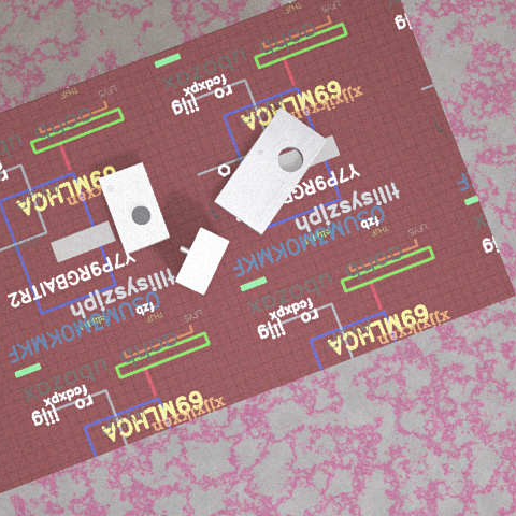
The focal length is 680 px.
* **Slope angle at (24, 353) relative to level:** 0°
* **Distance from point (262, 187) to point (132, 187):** 193 millimetres
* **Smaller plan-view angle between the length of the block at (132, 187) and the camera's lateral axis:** 70°
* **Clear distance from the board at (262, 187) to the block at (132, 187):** 80 millimetres
